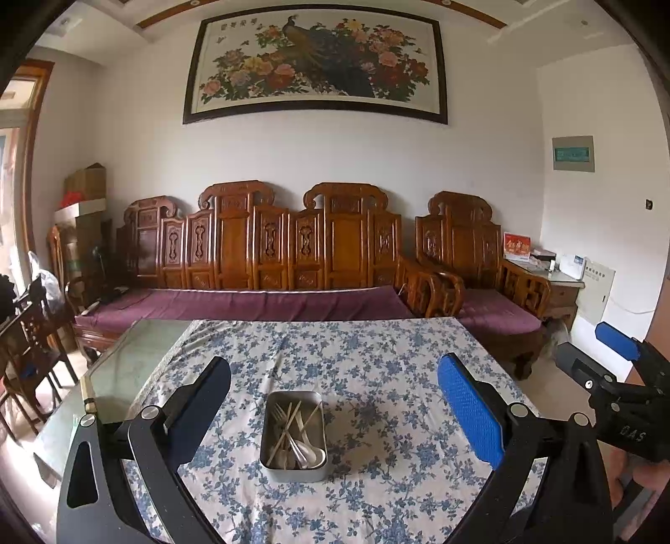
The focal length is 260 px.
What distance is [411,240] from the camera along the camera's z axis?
164.4 centimetres

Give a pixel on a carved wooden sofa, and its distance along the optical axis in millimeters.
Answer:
(267,259), 1529 millimeters

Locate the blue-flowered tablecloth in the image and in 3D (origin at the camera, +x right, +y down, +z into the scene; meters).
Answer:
[376, 377], at (0.114, 0.283, 0.651)

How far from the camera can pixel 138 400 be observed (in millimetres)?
463

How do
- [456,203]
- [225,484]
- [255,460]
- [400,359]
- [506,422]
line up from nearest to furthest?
[506,422] < [225,484] < [255,460] < [400,359] < [456,203]

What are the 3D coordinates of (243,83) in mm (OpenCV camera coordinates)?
(-595, -1243, 1279)

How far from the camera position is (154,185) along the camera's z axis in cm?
143.6

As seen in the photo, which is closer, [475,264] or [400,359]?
[400,359]

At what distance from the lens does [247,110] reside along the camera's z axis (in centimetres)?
135.0

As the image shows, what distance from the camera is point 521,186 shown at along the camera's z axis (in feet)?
5.135

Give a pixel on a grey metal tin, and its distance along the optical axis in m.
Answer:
[293,435], 0.435 m

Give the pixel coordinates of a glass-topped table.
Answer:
(134,359)

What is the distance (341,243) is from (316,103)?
91.6 centimetres

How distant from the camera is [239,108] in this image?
1.338 m

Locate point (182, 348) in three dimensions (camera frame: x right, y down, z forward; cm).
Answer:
(-50.3, 24.6, 71.2)

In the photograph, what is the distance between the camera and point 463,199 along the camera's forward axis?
5.089 feet

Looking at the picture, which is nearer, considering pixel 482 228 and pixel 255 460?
pixel 255 460

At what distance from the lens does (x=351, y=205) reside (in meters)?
1.530

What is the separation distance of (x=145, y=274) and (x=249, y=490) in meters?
1.719

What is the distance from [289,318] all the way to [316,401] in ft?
2.167

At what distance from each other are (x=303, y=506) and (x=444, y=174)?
71.24 inches
